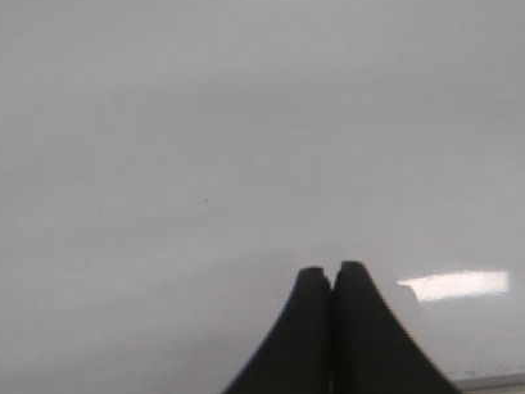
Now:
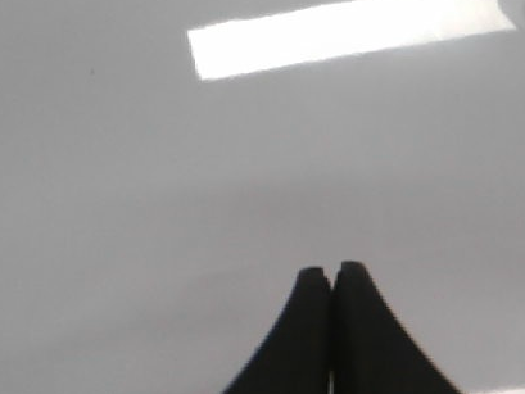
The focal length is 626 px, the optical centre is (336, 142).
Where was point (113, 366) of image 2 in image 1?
[56, 223]
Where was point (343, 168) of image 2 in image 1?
[302, 7]
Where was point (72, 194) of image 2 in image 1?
out of view
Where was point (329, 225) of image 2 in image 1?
[287, 70]
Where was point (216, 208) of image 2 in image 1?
[160, 53]
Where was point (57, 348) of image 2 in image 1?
out of view
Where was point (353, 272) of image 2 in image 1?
on the gripper
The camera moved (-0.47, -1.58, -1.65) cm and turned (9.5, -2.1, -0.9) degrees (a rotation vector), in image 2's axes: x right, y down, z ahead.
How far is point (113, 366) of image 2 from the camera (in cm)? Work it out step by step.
Same point in image 1: (56, 223)
Lens distortion: small
Corrected for the turn = (56, 223) rotated by (-9.5, 2.1, 0.9) degrees = (72, 325)
Disparity in x = 72 - 113 = -41 px
Pixels from centre = 72 - 336 = -264 px
Depth = (focal length · move right - pixels from centre · move ahead) / disparity = (626 · (-0.47) - (-264) · (-1.65)) / (-41) = (-294.22 - 435.6) / (-41) = -729.82 / (-41) = 17.8 cm
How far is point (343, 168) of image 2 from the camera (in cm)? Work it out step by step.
Same point in image 1: (302, 7)
Lens distortion: small
Corrected for the turn = (302, 7) rotated by (-9.5, 2.1, 0.9) degrees = (327, 113)
Disparity in y = 113 - 168 = -55 px
Pixels from centre = 113 - 142 = -29 px
Depth = (focal length · move down - pixels from centre · move ahead) / disparity = (626 · (-1.58) - (-29) · (-1.65)) / (-55) = (-989.08 - 47.85) / (-55) = -1036.93 / (-55) = 18.9 cm
